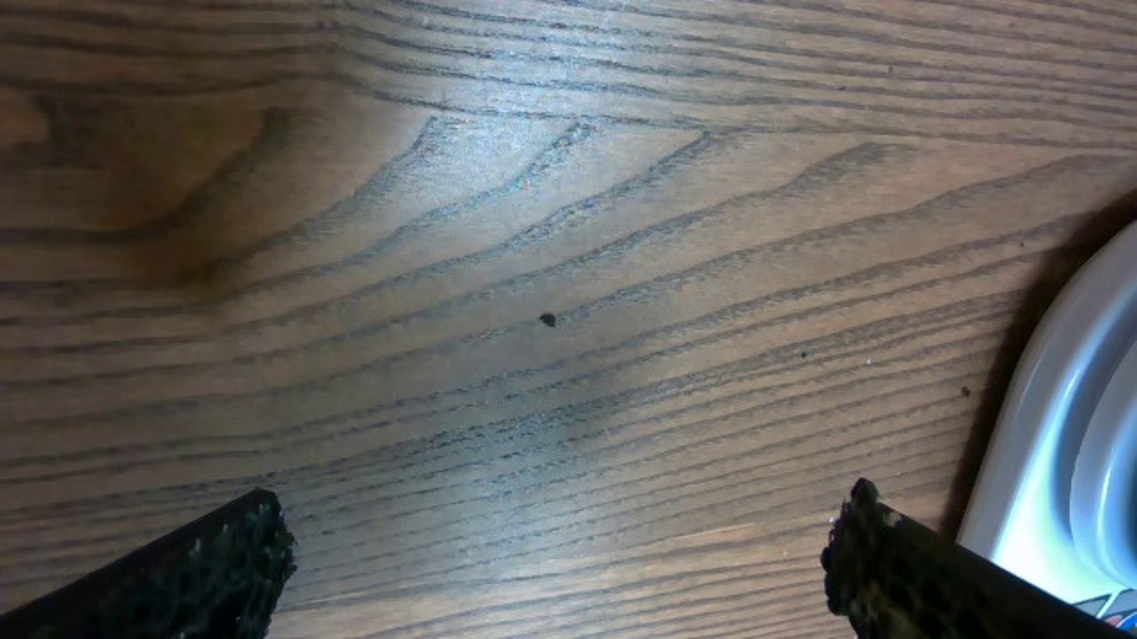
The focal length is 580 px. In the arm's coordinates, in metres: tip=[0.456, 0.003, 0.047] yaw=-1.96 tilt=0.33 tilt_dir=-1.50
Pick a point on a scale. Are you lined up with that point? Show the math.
Scale: at (1052, 508)
Where the gripper would land: (504, 391)
Error right in the picture ~ 0.188 m
Error up in the picture ~ -0.061 m
Picture right, in the arm's axes = (cos(yaw), sin(yaw)) = (cos(-1.96), sin(-1.96)) = (-0.379, -0.925)
Picture up, in the arm's axes = (-sin(yaw), cos(yaw)) = (0.925, -0.379)
Move = error right * picture right + error up * picture up = 0.188 * (-0.379, -0.925) + (-0.061) * (0.925, -0.379) = (-0.128, -0.151) m
New position = tip + move = (0.456, 0.003) + (-0.128, -0.151) = (0.328, -0.148) m
Distance to move = sqrt((-0.128)**2 + (-0.151)**2) = 0.198 m
Lined up (within 0.02 m)? 0.198 >= 0.02, so no
